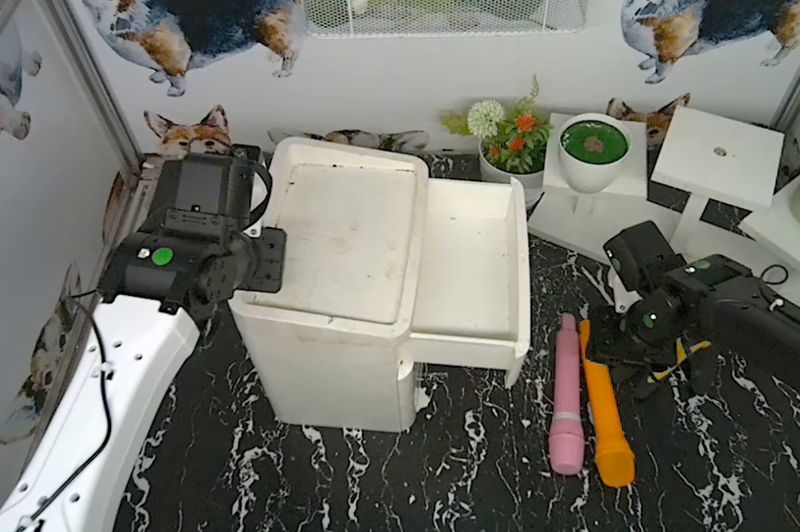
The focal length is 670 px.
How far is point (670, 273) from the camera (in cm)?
66.7
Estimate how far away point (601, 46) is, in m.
1.113
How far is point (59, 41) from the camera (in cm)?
103.1
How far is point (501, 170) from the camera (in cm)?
106.5
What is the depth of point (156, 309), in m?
0.483
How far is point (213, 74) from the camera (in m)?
1.134
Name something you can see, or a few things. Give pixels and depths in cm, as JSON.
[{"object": "white cup green inside", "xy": [592, 149], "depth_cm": 92.6}]
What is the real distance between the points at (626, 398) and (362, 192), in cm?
46.3
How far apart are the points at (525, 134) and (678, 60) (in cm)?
33.5
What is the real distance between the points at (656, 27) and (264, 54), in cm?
64.0
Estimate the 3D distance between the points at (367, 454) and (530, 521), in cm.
22.3
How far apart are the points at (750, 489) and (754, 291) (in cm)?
38.9
